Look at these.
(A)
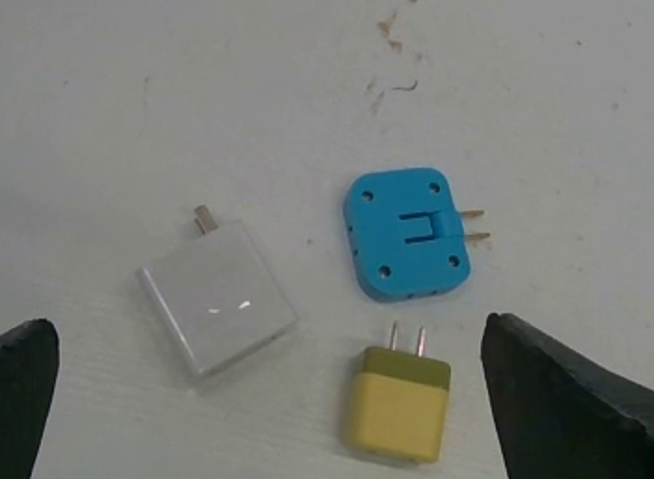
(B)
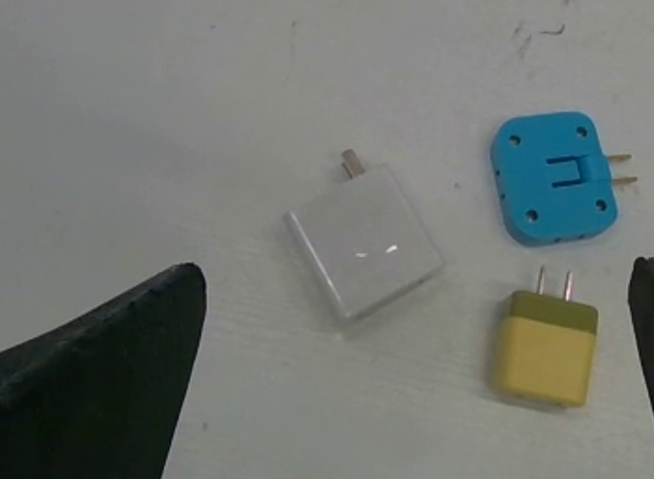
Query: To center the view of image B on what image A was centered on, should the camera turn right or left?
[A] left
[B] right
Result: B
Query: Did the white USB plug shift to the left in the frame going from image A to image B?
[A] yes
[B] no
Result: B
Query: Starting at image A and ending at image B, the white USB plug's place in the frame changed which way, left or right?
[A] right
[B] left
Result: A
